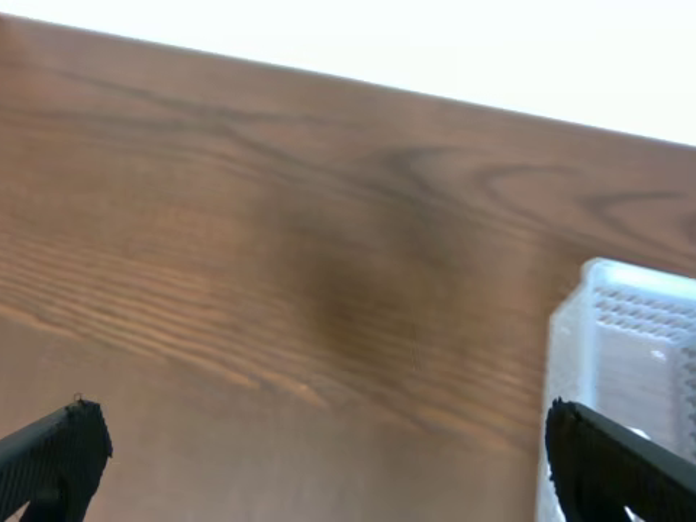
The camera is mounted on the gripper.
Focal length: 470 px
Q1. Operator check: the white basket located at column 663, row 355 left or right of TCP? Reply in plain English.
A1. Relative to the end effector, the white basket falls on the right.

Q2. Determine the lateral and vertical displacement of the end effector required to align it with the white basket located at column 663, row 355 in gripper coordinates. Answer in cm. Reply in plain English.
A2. To line the gripper up with the white basket located at column 663, row 355 in its own frame, it should move 29 cm to the right and 17 cm down.

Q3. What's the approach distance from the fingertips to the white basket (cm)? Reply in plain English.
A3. In the pointing direction, the distance still to close between the jaws and the white basket is 25 cm.

